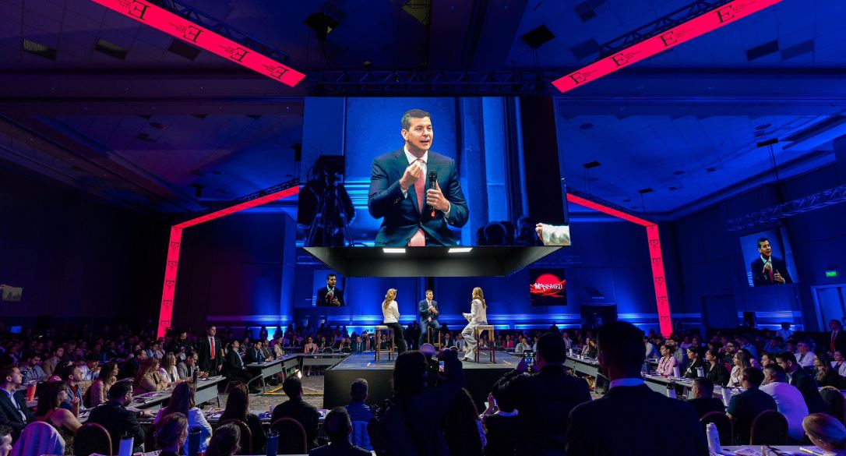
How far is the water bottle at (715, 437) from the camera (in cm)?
313.9
